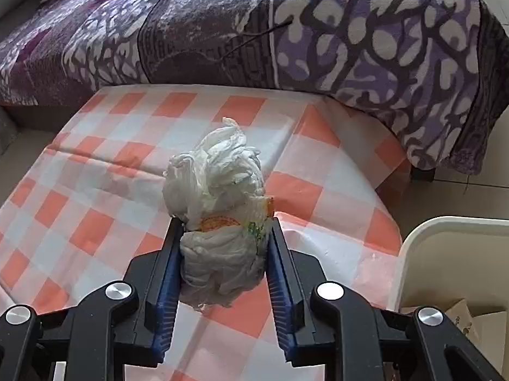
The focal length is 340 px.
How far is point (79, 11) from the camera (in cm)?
91.8
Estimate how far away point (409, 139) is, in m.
0.383
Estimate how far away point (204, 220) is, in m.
0.110
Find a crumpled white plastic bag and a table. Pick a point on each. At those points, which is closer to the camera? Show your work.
Crumpled white plastic bag: pixel (221, 194), depth ≈ 11.1 cm
Table: pixel (96, 183), depth ≈ 44.7 cm
Depths: 11.1 < 44.7
Closer to the camera: crumpled white plastic bag
